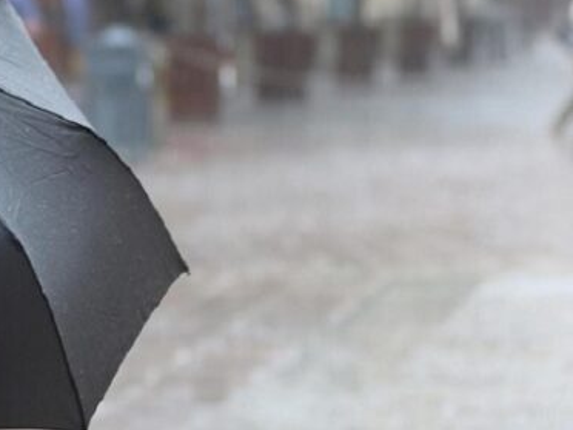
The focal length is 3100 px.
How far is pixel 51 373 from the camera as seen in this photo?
3236 mm

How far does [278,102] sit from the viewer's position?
3599 cm

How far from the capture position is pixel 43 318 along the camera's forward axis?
3227 millimetres

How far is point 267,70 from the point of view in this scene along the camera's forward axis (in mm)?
36434

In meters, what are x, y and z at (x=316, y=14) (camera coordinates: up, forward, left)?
(3.21, 49.69, -0.48)

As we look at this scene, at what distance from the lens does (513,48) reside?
2515 inches

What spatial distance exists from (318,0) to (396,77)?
355 centimetres

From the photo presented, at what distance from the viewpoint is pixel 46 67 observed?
3.75m

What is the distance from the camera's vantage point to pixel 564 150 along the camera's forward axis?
25.8m

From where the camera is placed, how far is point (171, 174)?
898 inches

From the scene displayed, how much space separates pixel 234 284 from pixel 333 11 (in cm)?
4863

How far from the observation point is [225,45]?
33.0 metres

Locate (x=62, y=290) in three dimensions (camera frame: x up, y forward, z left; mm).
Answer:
(-81, 3302, 239)

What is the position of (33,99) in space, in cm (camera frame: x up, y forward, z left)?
(13, 349, 29)
